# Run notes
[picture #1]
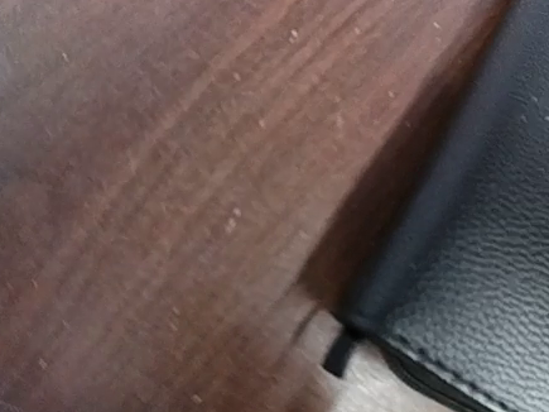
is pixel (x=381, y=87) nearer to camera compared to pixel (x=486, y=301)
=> No.
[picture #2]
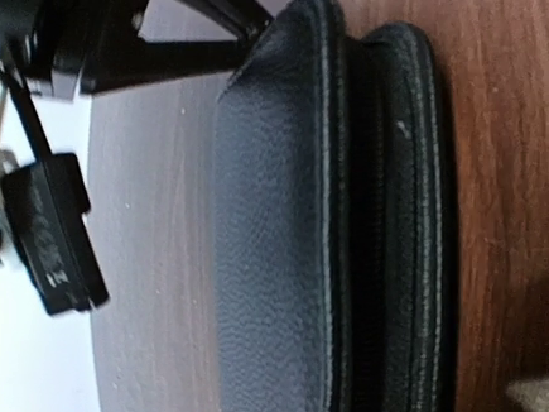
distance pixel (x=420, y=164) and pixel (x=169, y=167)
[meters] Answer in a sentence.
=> Pixel (x=420, y=164) and pixel (x=169, y=167) are 0.214 m apart.
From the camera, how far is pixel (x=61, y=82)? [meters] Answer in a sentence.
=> Pixel (x=61, y=82) has a depth from the camera of 0.124 m.
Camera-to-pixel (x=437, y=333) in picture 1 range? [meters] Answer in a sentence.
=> Measured from the camera, pixel (x=437, y=333) in picture 1 is 0.098 m away.
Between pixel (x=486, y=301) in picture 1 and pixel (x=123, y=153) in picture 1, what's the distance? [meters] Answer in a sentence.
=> Going straight from pixel (x=486, y=301) in picture 1 to pixel (x=123, y=153) in picture 1 covers 0.113 m.
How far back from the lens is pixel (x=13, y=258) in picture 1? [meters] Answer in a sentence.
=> The picture puts pixel (x=13, y=258) in picture 1 at a depth of 0.117 m.
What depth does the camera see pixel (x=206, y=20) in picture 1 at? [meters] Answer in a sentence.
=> The distance between the camera and pixel (x=206, y=20) in picture 1 comes out to 0.136 m.
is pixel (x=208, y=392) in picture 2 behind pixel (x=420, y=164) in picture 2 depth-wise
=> Yes.
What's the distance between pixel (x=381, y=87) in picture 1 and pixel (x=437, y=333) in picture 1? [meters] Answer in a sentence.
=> A straight line from pixel (x=381, y=87) in picture 1 to pixel (x=437, y=333) in picture 1 would be 0.085 m long.
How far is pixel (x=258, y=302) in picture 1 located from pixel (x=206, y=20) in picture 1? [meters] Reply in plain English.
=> Straight-line distance, pixel (x=258, y=302) in picture 1 to pixel (x=206, y=20) in picture 1: 0.095 m.
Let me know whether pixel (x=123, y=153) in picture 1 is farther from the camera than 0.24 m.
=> No.
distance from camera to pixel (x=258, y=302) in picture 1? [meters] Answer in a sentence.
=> Pixel (x=258, y=302) in picture 1 sits 0.124 m from the camera.
